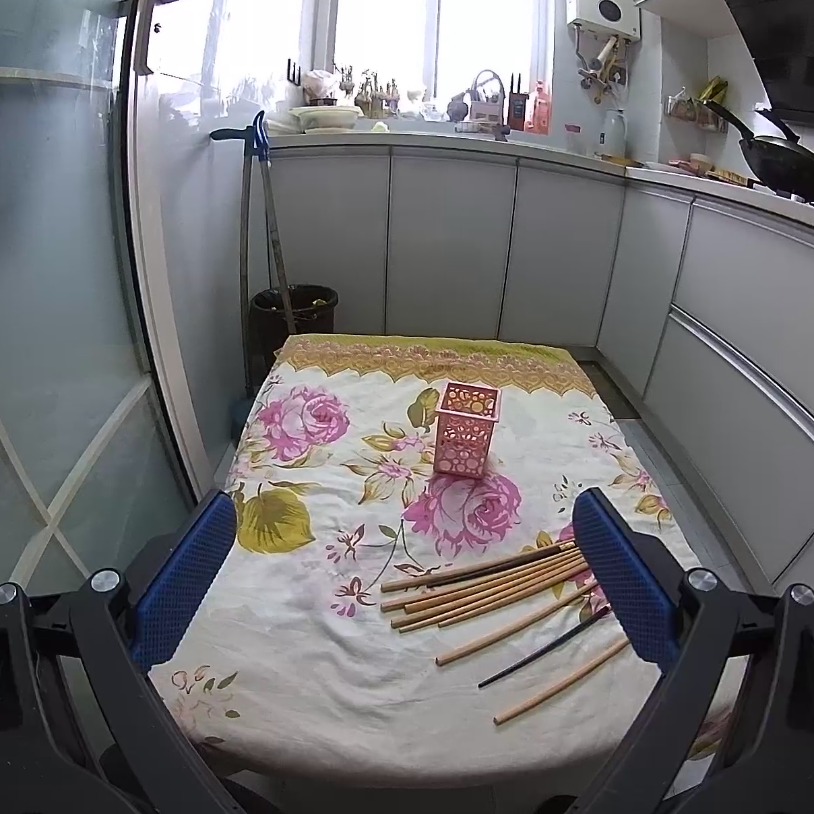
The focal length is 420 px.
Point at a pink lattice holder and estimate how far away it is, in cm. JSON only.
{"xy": [472, 422], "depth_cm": 49.3}
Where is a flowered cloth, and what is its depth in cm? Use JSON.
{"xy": [289, 672], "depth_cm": 28.6}
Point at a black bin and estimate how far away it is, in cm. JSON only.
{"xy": [263, 331], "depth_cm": 113.9}
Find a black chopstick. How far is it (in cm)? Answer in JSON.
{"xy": [592, 617], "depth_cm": 34.3}
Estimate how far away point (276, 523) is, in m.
0.442
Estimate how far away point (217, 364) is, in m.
0.946
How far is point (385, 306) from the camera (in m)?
1.412
